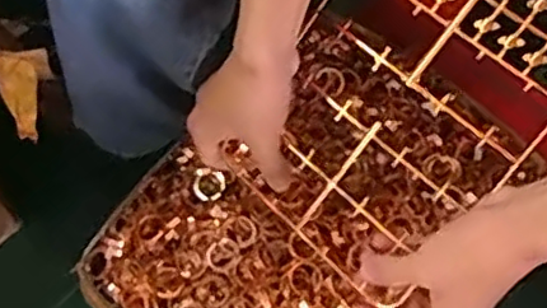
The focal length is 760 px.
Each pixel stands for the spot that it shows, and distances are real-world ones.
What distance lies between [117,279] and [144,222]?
2.05 inches

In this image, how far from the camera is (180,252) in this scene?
63.9 cm

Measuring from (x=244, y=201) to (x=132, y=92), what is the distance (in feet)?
0.501

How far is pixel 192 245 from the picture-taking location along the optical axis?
0.628 meters

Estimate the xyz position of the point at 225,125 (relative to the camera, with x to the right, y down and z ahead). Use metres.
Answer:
(-0.034, -0.020, 0.532)

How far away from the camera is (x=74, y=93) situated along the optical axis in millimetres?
700

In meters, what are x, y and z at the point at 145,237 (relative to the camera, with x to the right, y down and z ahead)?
(-0.109, 0.070, 0.645)

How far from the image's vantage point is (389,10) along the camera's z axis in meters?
0.804

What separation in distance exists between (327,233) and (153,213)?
14.7 cm

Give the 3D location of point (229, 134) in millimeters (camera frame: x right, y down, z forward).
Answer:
(-32, -14, 537)

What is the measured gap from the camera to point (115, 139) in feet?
2.568

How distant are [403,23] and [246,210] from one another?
29.4 centimetres

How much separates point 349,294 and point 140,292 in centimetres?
16.8

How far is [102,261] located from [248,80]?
0.243 m

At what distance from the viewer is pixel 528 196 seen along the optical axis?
0.460 metres

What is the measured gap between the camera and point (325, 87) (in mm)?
710

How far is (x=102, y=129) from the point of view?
0.765 meters

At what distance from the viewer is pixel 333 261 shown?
0.630m
